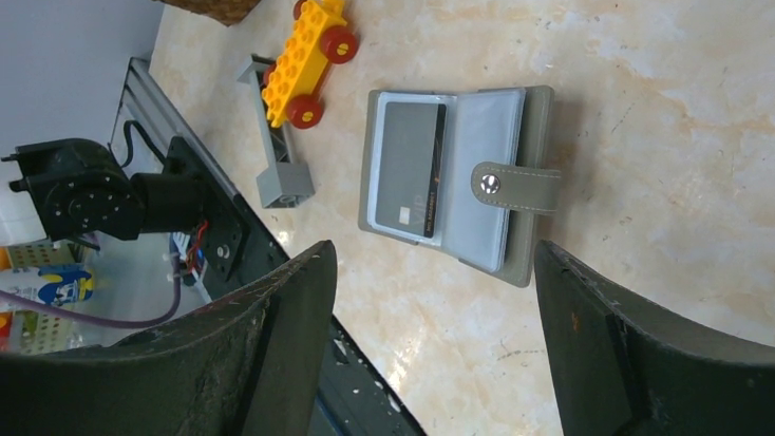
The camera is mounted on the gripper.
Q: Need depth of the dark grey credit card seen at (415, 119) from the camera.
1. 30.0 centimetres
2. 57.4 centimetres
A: 1.
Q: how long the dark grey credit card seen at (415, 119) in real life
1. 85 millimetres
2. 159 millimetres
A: 1.
